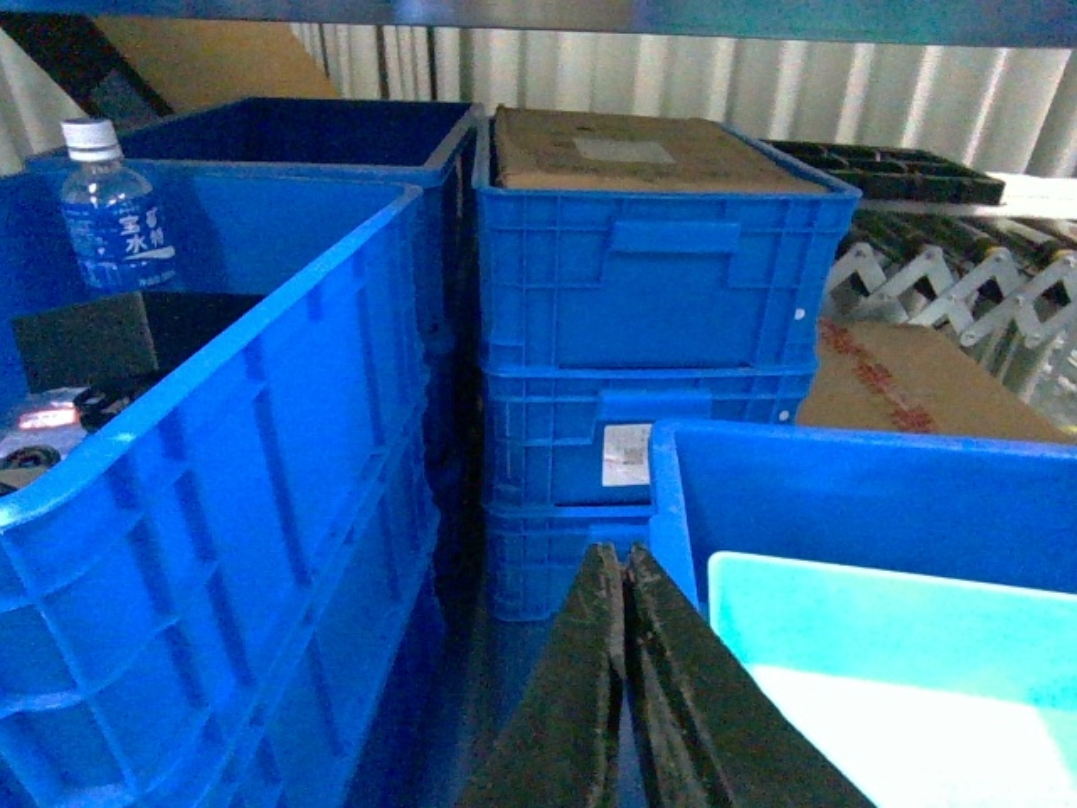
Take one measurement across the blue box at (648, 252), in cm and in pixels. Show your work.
Physical span ~ 29.9 cm
Endpoints: (481, 246), (832, 260)
Apparent span = sqrt((832 - 481)**2 + (260 - 246)**2) = 351 px
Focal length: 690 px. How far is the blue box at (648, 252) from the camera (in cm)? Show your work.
Depth = focal length * physical span / apparent span = 690 * 29.9 / 351 = 58.8 cm
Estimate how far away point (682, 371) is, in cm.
61.2
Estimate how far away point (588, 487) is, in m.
0.671
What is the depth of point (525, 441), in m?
0.635
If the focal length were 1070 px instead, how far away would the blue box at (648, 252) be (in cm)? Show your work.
Depth = focal length * physical span / apparent span = 1070 * 29.9 / 351 = 91.1 cm
